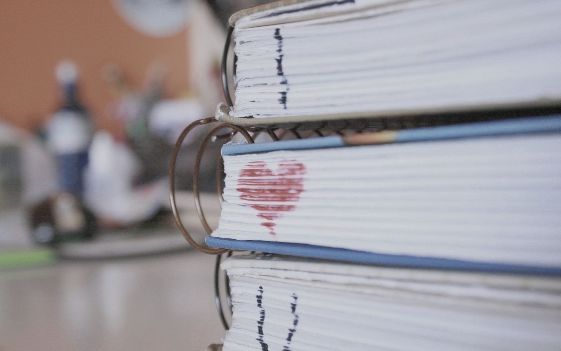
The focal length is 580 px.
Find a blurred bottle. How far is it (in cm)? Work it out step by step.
Location: (68, 161)
Endpoints: (63, 237), (71, 62)
Size in the image = sqrt((71 - 63)^2 + (237 - 62)^2) = 175 px
Actual size: about 23.0 cm
Depth = focal length * actual size / size in the image = 580 * 23.0 / 175 = 76.2 cm
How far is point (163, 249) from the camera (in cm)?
56.6
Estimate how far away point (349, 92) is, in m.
0.210
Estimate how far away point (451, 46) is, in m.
0.197
